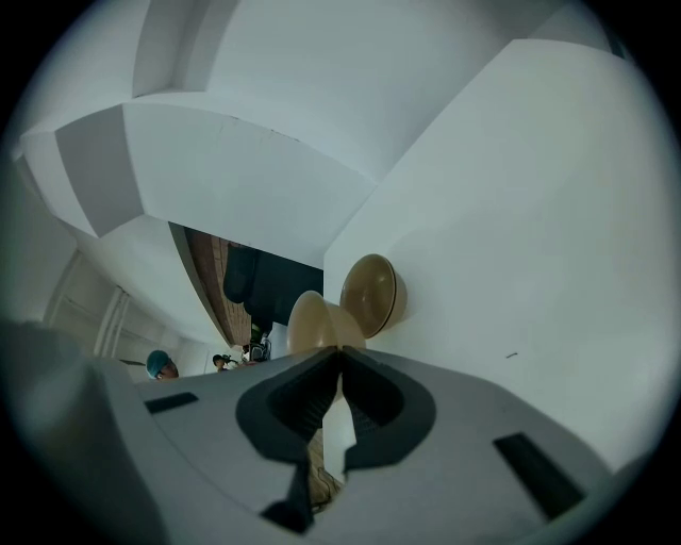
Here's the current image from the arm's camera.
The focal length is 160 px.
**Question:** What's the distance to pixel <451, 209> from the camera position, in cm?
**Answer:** 18.1 cm

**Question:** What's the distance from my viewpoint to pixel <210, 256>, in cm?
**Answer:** 86.7 cm

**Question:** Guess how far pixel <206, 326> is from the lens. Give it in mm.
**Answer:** 1852 mm

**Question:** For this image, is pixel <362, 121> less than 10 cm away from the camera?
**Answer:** no

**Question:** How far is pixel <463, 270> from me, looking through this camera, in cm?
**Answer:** 15.3 cm

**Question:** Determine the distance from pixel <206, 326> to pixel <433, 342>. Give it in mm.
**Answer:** 2732 mm

